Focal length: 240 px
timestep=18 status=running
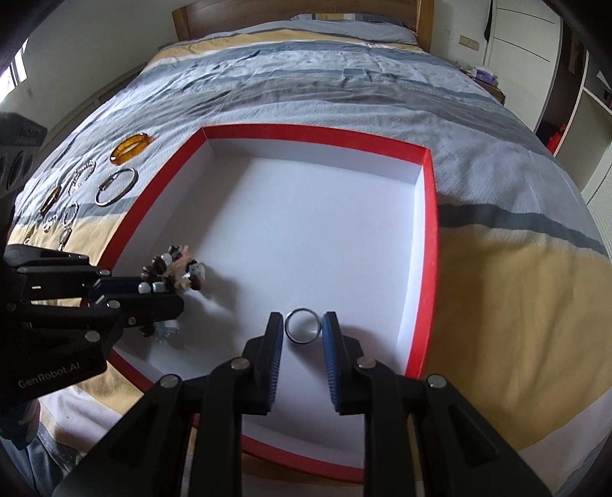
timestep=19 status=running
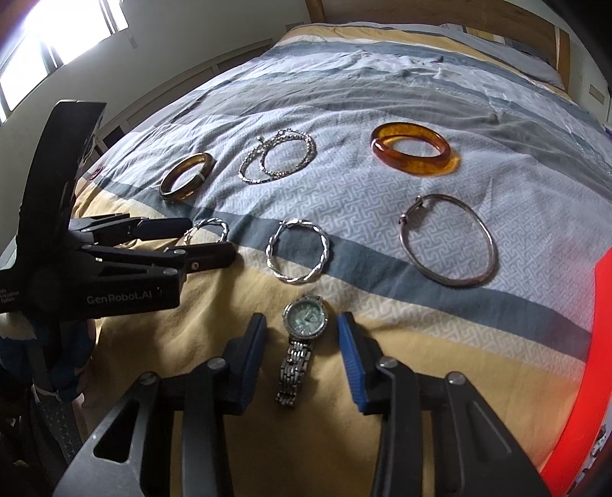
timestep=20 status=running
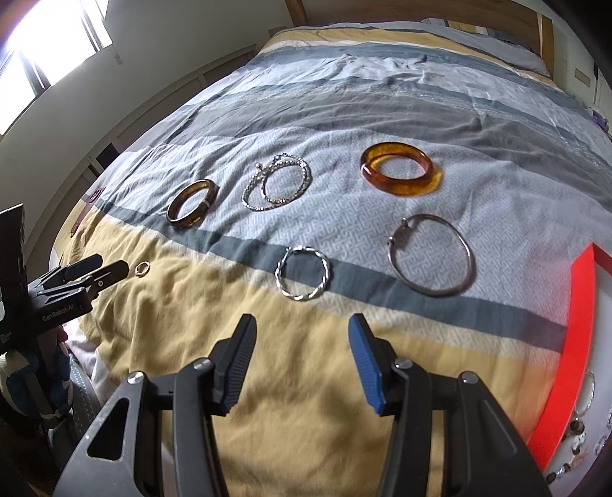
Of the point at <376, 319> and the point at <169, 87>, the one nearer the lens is the point at <376, 319>.
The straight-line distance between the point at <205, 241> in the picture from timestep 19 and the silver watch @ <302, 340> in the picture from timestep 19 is 4 inches.
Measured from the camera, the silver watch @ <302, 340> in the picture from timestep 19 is 4 inches away.
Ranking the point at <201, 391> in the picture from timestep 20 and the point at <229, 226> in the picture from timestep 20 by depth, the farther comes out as the point at <229, 226> in the picture from timestep 20.
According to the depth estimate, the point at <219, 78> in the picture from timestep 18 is 17 inches from the camera.
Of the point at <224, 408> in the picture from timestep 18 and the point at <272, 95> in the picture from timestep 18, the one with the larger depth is the point at <272, 95> in the picture from timestep 18.
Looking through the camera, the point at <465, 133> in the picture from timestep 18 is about 9 inches away.
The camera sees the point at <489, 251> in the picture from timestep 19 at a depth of 4 inches.
